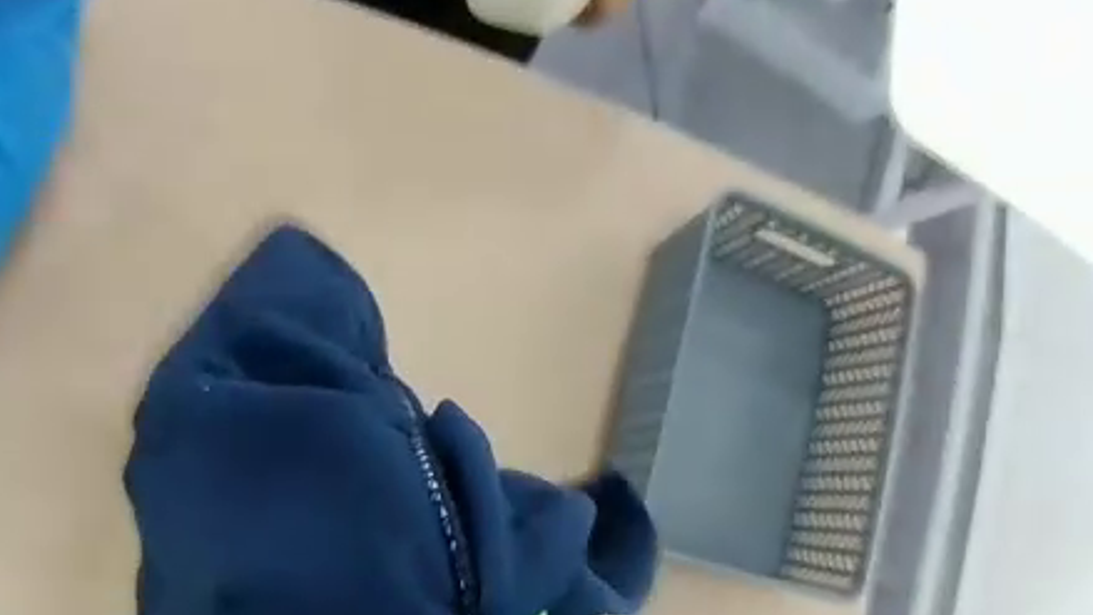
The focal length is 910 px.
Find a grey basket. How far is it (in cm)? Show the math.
Pixel: (765, 359)
Edges: (724, 567), (796, 223)
Size in pixels = √((796 - 724)² + (567 - 223)²) = 351 px
Physical size ≈ 31.7 cm
Depth = focal length × physical size / size in pixels = 910 × 31.7 / 351 = 82.2 cm
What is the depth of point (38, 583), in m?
0.646
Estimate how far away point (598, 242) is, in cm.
80.0
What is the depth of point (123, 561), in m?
0.668
